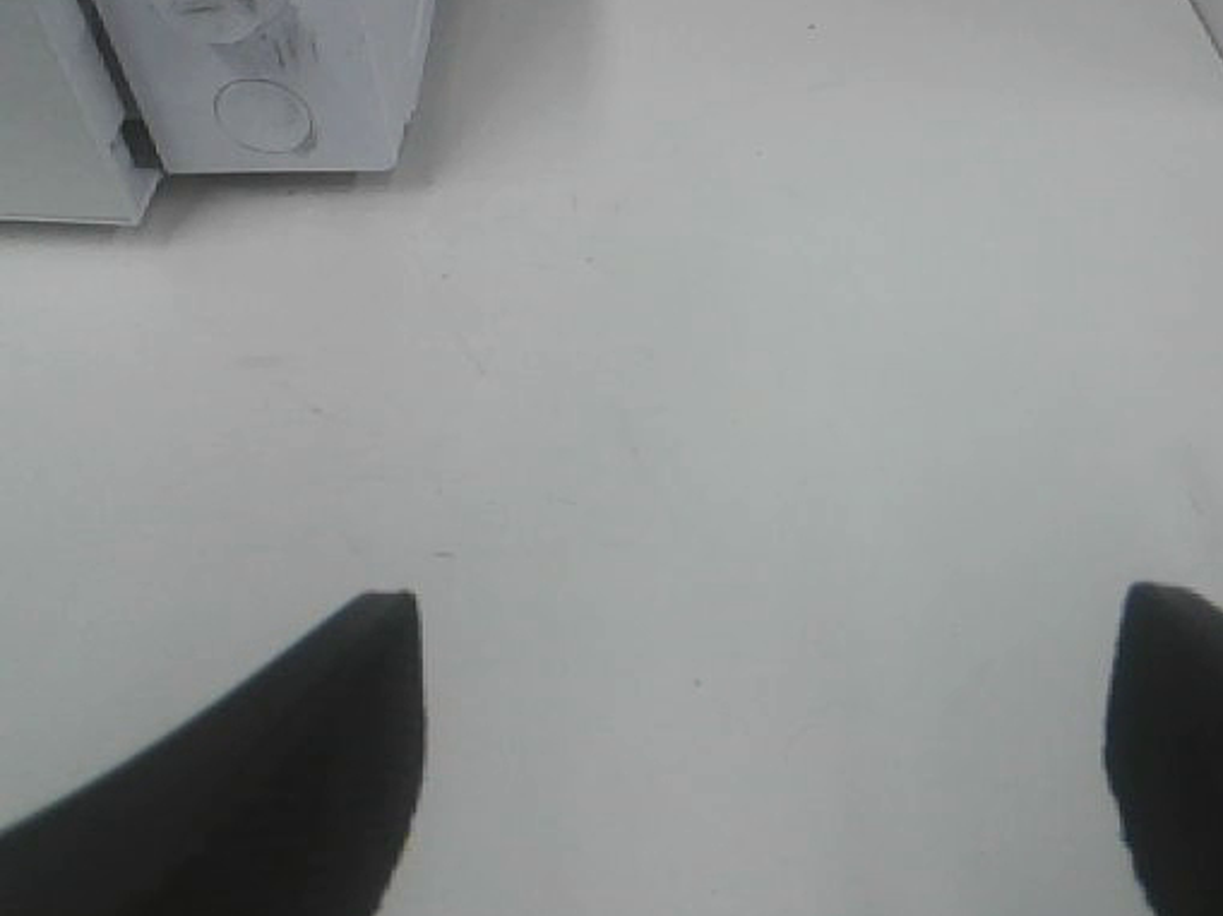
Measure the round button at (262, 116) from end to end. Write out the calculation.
Physical span ≈ 3.6 cm
Endpoints: (217, 116), (311, 116)
Apparent span = 311 - 217 = 94 px
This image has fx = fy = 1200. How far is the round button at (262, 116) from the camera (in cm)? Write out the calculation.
Depth = focal length · physical span / apparent span = 1200 · 3.6 / 94 = 46.0 cm
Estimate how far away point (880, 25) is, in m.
0.623
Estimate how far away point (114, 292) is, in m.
0.476
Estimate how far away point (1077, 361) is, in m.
0.480
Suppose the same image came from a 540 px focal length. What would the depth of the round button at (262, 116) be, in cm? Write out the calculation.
Depth = focal length · physical span / apparent span = 540 · 3.6 / 94 = 20.7 cm
